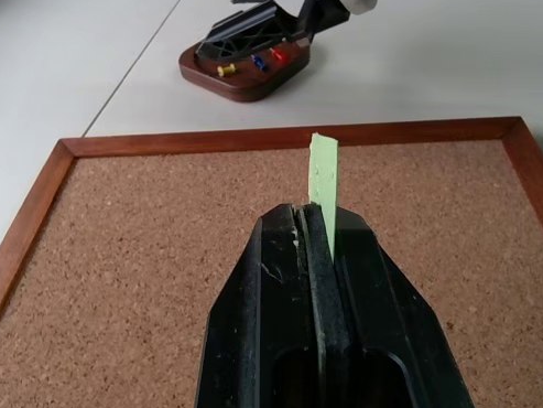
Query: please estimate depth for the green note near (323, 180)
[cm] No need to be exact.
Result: ~9 centimeters.
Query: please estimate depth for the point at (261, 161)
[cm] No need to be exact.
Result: ~27 centimeters.
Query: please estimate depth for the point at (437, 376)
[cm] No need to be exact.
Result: ~6 centimeters.
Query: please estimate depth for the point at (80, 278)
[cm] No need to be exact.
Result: ~22 centimeters.
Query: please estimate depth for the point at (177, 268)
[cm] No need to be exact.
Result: ~22 centimeters.
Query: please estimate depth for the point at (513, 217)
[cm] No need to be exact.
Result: ~22 centimeters.
